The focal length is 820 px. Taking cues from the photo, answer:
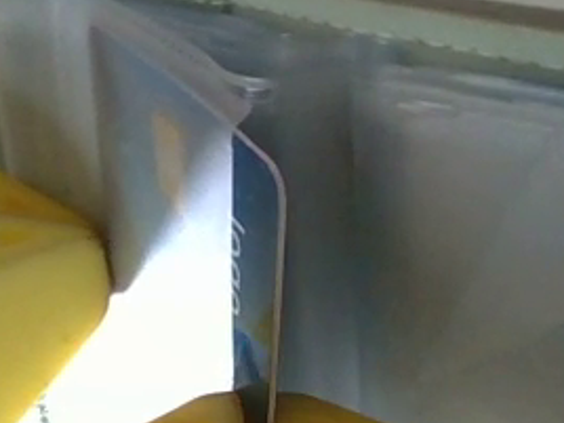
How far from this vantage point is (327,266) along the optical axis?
101 mm

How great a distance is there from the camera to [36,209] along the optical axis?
12.7 cm

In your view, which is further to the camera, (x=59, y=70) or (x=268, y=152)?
(x=59, y=70)

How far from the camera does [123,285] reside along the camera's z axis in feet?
0.44

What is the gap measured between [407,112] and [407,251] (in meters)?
0.02

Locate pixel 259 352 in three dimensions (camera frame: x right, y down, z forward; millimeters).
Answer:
(-3, 15, 94)

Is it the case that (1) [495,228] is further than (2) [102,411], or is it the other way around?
(2) [102,411]

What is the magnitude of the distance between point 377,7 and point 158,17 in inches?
1.31

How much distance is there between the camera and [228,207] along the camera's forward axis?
105 mm

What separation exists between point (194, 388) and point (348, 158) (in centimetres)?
5.2

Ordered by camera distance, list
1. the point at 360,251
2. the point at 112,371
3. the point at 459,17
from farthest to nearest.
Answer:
the point at 112,371 → the point at 360,251 → the point at 459,17

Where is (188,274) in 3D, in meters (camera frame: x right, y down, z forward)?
(-0.013, 0.009, 0.119)

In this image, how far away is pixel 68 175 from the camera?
5.31 inches

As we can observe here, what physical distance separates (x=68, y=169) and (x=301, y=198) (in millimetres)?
54

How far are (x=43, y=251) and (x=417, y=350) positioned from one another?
0.05 m

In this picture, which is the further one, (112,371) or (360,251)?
(112,371)

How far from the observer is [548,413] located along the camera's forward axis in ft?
0.31

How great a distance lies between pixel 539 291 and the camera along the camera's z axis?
8.8 cm

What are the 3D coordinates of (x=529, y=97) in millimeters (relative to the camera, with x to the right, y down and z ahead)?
(24, -11, 80)

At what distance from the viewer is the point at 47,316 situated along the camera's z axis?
0.391 feet

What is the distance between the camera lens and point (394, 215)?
0.316ft

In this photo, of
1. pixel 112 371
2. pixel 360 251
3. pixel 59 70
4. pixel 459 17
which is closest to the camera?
pixel 459 17
